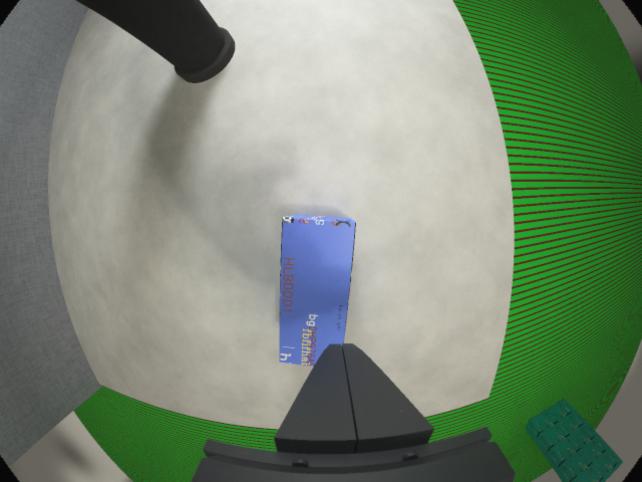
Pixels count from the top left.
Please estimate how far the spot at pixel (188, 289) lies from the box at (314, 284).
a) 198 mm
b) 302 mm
a
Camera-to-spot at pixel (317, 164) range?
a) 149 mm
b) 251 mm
b
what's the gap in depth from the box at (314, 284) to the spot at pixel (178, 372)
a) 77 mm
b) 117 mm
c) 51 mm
b
